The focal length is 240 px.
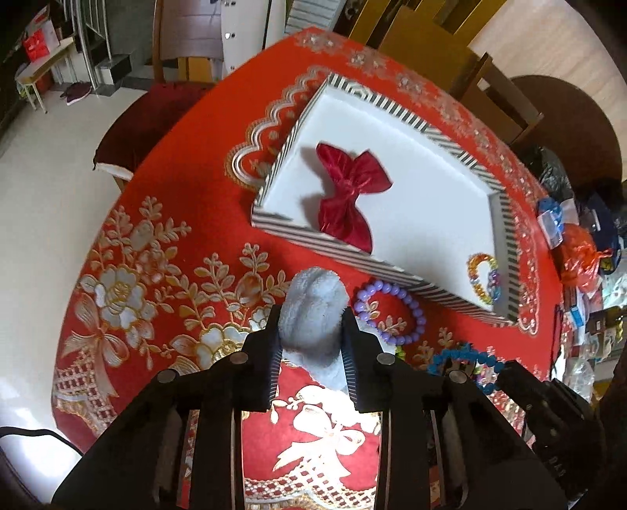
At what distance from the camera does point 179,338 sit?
0.153 metres

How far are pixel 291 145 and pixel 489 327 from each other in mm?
326

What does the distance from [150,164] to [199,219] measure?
3.39 inches

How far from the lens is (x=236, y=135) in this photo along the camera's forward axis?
0.717 ft

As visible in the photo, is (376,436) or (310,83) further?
(310,83)

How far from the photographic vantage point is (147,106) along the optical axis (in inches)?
21.26

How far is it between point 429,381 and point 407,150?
0.297 metres

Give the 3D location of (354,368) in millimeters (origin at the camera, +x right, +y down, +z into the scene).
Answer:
(15, 38, 75)

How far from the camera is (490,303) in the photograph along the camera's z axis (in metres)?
0.247

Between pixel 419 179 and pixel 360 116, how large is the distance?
0.368 ft

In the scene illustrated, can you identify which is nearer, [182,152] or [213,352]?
[213,352]

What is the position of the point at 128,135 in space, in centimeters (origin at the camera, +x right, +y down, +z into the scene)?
(-53.9, -35.8, 49.6)

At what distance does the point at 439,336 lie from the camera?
0.217m

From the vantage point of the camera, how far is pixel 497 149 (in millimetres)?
436

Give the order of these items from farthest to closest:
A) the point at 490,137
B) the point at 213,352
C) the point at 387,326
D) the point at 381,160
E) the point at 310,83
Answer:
the point at 490,137 > the point at 310,83 > the point at 381,160 > the point at 387,326 > the point at 213,352

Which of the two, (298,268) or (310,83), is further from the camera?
(310,83)

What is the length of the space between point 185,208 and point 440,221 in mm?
273

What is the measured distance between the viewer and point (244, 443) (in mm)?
141

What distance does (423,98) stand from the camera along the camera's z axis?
37.3cm

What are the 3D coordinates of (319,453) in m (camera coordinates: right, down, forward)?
(0.007, 0.163, 0.152)

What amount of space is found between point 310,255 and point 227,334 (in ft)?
0.305

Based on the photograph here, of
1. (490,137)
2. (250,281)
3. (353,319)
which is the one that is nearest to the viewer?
(353,319)

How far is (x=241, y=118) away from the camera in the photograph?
228 millimetres
